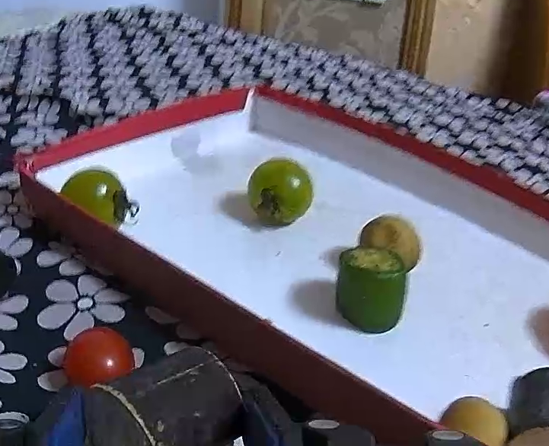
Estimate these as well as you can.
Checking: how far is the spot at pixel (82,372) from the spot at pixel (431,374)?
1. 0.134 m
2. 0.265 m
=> 1
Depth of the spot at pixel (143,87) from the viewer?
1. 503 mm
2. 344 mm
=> 1
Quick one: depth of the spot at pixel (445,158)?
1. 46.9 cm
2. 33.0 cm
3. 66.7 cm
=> 2
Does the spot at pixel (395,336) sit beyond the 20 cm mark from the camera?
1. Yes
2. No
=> 1
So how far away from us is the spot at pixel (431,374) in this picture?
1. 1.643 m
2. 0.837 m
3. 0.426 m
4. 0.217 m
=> 4
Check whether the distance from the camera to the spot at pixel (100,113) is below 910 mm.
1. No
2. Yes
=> 2
